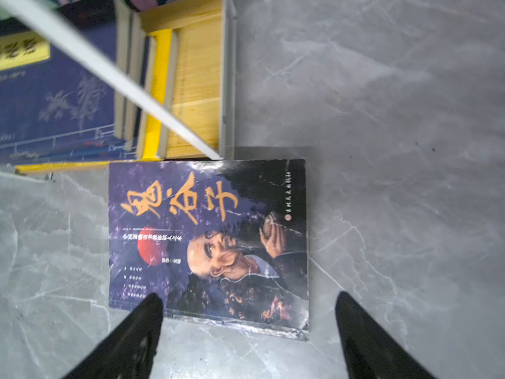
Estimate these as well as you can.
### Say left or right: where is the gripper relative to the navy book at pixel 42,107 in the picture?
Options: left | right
right

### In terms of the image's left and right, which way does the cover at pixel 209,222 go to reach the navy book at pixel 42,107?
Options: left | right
left

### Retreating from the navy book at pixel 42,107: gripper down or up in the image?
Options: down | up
down

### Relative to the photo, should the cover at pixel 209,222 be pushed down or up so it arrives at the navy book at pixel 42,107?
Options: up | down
up

